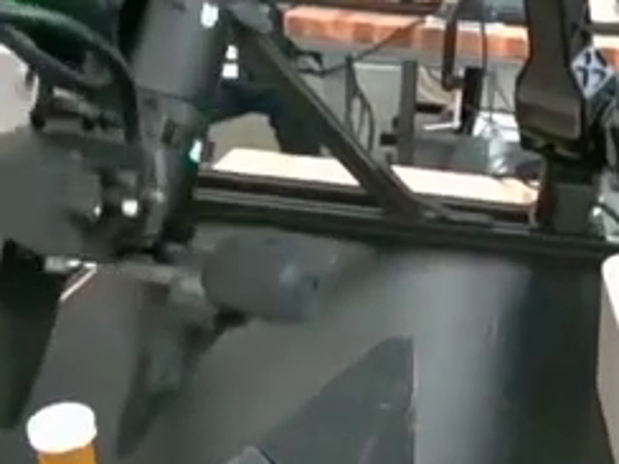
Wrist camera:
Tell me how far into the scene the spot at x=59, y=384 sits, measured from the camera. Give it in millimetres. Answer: 529 millimetres.
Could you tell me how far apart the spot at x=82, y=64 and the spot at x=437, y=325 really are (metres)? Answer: 0.319 metres.
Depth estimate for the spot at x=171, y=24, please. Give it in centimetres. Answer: 36.4 centimetres.
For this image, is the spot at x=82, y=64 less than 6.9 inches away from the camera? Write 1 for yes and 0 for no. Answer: 0
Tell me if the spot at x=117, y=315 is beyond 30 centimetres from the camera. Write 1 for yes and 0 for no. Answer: 1
